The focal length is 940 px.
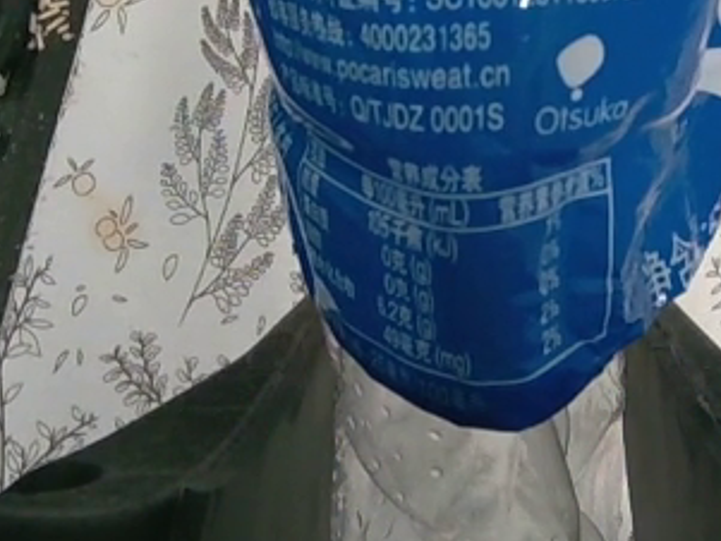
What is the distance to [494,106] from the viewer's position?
68 millimetres

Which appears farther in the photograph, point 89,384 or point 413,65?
point 89,384

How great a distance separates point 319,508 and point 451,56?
0.231 feet

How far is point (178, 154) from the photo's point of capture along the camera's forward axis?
253 mm

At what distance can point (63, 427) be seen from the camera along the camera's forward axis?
246mm

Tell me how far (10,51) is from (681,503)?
0.223 m

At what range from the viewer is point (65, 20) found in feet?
0.892

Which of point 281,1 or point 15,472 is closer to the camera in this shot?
point 281,1

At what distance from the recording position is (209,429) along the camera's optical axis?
92 mm

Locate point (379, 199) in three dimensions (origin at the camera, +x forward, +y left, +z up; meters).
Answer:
(0.076, -0.002, 0.006)

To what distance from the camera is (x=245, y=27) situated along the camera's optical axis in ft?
0.840

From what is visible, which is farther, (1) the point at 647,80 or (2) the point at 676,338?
(2) the point at 676,338

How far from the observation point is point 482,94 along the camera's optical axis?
0.068 meters

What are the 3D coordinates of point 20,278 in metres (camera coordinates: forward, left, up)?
(0.249, 0.083, -0.001)

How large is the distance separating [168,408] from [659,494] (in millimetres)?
56

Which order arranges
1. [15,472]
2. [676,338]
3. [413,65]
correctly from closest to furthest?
1. [413,65]
2. [676,338]
3. [15,472]

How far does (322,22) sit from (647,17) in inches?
0.97

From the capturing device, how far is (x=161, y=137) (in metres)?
0.253

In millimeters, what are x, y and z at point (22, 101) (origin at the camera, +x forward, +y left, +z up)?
(263, 89, 46)

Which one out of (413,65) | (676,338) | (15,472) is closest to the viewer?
(413,65)

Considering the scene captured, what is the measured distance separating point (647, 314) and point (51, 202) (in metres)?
0.195

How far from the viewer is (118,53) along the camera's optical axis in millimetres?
254

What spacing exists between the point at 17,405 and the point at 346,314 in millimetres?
181
